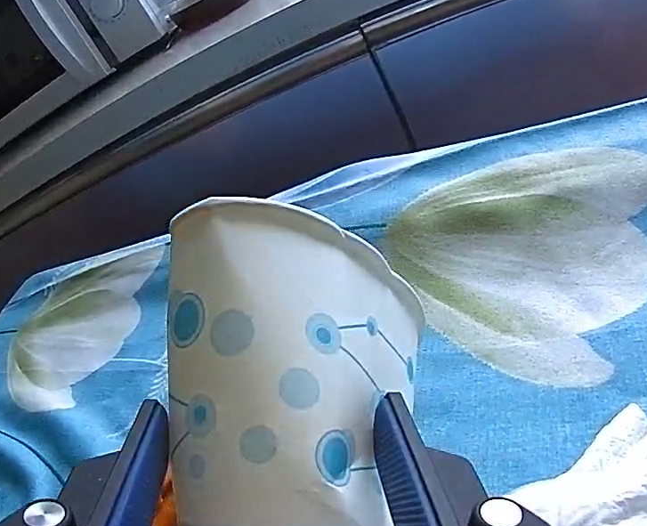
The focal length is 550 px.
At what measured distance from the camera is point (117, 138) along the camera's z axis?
579mm

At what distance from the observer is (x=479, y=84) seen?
53.7 cm

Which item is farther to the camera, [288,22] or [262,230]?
[288,22]

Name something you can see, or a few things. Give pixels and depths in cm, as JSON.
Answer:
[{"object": "paper cup", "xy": [287, 399], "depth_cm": 10.9}]

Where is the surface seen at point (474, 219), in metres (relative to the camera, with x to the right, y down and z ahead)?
(0.070, -0.020, 0.244)

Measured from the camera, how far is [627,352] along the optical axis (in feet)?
0.544

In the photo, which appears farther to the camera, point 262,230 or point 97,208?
point 97,208

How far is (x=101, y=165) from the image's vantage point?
0.597 metres

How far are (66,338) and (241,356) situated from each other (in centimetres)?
29.3

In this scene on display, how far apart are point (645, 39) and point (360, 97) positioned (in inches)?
13.15

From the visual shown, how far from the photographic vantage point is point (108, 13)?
673mm

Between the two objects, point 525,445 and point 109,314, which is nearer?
point 525,445

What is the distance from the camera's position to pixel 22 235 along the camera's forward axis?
652mm

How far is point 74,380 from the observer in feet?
1.006

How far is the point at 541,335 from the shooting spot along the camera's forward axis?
19.0 centimetres

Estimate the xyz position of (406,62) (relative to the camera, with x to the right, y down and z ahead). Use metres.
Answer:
(0.087, -0.203, 0.527)

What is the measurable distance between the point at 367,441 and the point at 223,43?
494 mm

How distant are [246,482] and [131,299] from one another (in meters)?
0.269
